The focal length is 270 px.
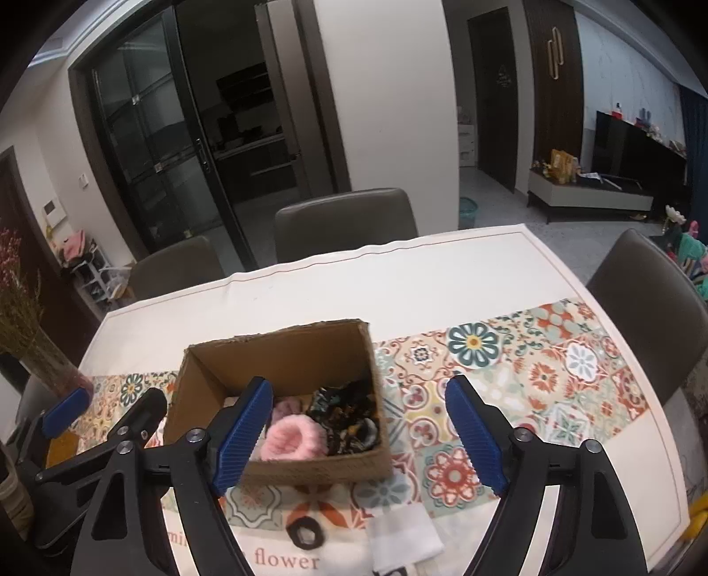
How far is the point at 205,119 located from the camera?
267.4 cm

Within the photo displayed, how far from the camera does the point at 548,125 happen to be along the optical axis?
1.606m

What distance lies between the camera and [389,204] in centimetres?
66.9

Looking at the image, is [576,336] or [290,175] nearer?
[576,336]

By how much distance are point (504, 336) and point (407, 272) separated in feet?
0.820

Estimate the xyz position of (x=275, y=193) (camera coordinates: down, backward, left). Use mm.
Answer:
(-1487, -3297, 1105)

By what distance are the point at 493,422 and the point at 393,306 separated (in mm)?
437

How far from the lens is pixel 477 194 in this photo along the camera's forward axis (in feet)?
8.221

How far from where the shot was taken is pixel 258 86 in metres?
2.387

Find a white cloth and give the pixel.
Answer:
(405, 540)

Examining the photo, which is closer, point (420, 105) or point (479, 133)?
point (420, 105)

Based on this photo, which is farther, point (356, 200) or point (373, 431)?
point (356, 200)

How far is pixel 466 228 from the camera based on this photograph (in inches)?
69.95

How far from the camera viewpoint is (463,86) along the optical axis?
248.7 centimetres

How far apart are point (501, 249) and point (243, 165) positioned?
3.389m

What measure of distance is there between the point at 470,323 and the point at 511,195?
107.91 inches

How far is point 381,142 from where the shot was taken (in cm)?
118.8

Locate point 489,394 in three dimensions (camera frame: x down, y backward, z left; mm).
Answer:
(131, -356, -194)
